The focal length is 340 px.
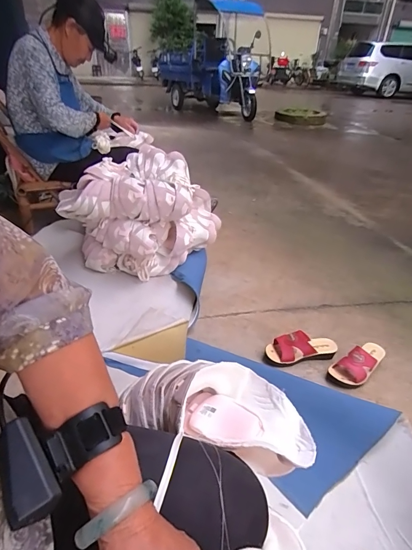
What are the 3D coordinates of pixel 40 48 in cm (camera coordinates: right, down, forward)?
(-58.8, -80.5, 119.7)

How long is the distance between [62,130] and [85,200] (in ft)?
1.183

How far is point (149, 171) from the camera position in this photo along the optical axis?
1311 mm

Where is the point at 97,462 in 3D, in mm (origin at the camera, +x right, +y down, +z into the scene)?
(-83, 143, 258)

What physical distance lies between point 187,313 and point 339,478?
1.928 feet

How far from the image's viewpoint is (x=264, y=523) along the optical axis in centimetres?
35.8

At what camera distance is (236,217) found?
6.222ft

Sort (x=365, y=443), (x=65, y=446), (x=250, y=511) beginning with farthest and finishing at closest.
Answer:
(x=365, y=443), (x=250, y=511), (x=65, y=446)

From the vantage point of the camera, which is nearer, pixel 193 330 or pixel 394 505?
pixel 394 505

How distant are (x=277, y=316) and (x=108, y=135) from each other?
113.0 cm

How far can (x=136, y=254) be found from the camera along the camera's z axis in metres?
1.193

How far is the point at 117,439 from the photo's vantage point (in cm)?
27.0

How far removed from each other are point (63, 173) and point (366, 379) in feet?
4.421

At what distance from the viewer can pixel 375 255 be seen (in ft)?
5.462

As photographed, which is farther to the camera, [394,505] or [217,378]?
[394,505]

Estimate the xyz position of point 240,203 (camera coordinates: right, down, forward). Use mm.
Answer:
(214, -442, 2073)

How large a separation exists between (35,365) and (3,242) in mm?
102

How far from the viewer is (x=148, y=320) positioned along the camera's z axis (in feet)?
3.555

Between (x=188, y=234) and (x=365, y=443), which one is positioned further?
(x=188, y=234)

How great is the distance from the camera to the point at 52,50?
1259mm

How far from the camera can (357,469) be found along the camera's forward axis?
751 mm

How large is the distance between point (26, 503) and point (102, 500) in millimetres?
52

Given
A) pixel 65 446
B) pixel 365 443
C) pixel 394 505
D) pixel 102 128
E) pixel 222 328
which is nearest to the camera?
pixel 65 446
